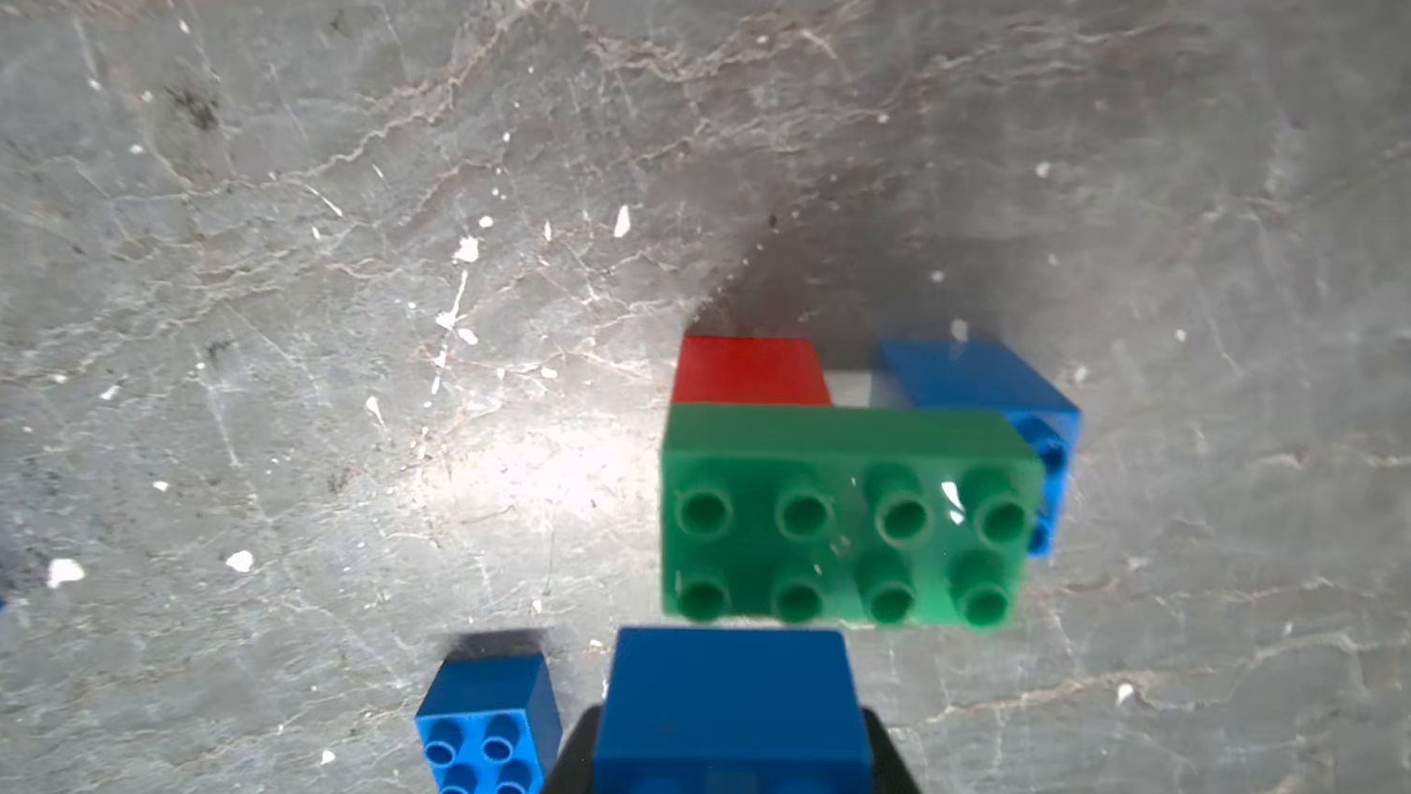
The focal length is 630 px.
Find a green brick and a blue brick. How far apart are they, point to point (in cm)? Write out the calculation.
Green brick: pixel (808, 526), depth ≈ 10.3 cm
Blue brick: pixel (487, 718), depth ≈ 17.6 cm
Gap across the image ≈ 10.4 cm
Depth gap = 17.6 − 10.3 = 7.3 cm
Distance = √(gap across the image² + depth gap²) = √(10.4² + 7.3²) = 12.7 cm
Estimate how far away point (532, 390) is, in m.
0.162
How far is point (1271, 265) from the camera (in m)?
0.151
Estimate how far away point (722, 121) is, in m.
0.140
